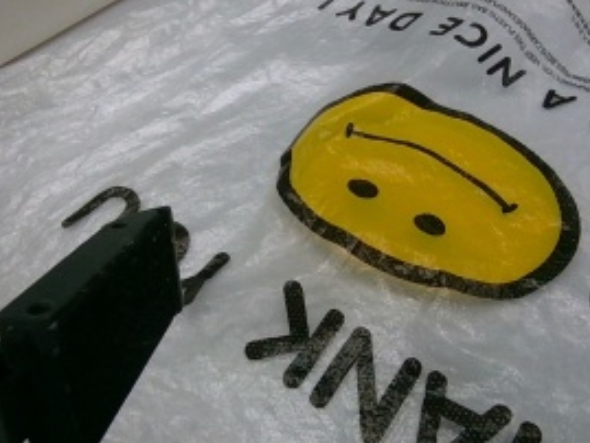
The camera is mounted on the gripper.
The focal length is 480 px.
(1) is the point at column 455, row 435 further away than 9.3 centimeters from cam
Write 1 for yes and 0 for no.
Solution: 1
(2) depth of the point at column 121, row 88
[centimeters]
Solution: Approximately 25.3 centimeters.
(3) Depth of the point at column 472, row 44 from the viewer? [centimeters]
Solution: It's 22.6 centimeters away.
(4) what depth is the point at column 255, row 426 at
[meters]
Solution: Around 0.137 meters.
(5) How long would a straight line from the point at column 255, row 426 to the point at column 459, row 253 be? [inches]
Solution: Around 3.4 inches, point to point.
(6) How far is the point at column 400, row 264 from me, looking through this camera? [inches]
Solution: Close to 6.4 inches.
